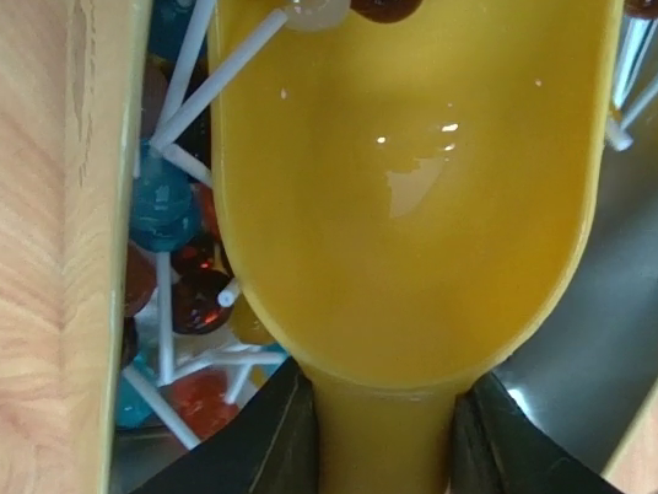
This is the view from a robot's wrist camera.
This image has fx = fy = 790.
less depth (pixel (368, 370) vs pixel (55, 465)): Pixel (368, 370).
pixel (255, 155) depth (from camera): 4.7 in.
depth to pixel (165, 105): 5.7 in.
pixel (296, 196) depth (from camera): 4.7 in.
real distance pixel (233, 223) to pixel (255, 155): 0.4 in.
